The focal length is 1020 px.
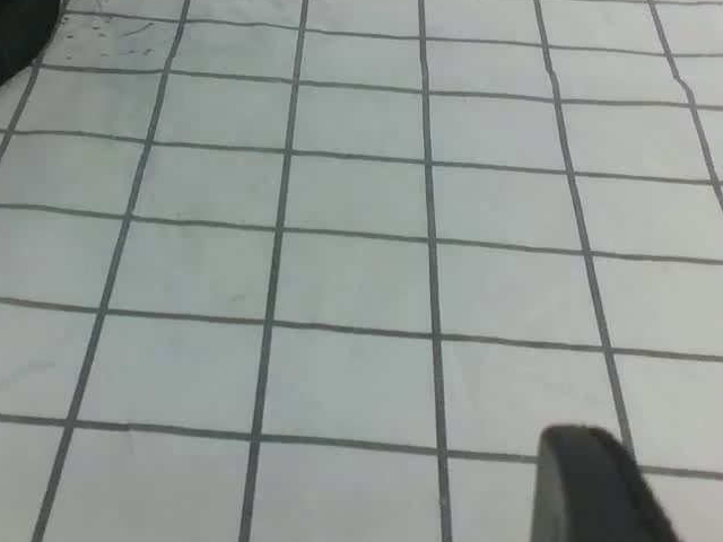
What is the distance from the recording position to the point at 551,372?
33.2 cm

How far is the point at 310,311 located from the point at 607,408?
0.324 ft

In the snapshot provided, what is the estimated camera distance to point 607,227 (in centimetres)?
38.5

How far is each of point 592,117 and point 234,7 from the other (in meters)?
0.173

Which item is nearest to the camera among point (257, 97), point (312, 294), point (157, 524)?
point (157, 524)

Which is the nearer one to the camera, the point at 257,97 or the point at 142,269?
the point at 142,269

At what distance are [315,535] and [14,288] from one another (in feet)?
0.450

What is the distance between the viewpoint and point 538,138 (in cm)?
42.2

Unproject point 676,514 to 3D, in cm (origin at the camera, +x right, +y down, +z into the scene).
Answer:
(8.8, 6.9, 29.8)

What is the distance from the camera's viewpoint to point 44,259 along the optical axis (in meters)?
0.351

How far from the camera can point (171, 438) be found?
0.990ft

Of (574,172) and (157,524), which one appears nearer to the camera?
(157,524)

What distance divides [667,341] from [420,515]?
4.32 inches

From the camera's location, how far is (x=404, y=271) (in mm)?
360

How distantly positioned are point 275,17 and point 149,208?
0.472 feet

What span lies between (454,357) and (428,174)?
93 millimetres

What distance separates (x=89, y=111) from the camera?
16.33 inches

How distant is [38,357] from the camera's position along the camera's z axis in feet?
1.050

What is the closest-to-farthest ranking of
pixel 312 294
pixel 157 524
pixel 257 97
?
pixel 157 524, pixel 312 294, pixel 257 97

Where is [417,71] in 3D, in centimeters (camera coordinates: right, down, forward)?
(2.4, -8.7, 45.1)

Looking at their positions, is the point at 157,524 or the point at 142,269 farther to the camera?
the point at 142,269

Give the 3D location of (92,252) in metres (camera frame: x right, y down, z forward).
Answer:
(-0.095, -0.007, 0.356)

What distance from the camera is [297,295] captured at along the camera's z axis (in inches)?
13.68
